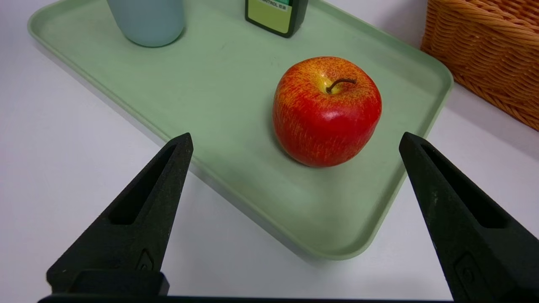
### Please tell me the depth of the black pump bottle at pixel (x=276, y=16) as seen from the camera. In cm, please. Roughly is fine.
About 29 cm.

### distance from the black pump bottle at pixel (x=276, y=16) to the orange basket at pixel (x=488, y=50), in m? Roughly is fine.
About 0.21 m.

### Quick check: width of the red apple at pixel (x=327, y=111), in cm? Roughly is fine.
About 7 cm.

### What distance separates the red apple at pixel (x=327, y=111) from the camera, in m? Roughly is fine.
About 0.17 m.

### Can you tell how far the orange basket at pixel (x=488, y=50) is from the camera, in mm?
About 257 mm.

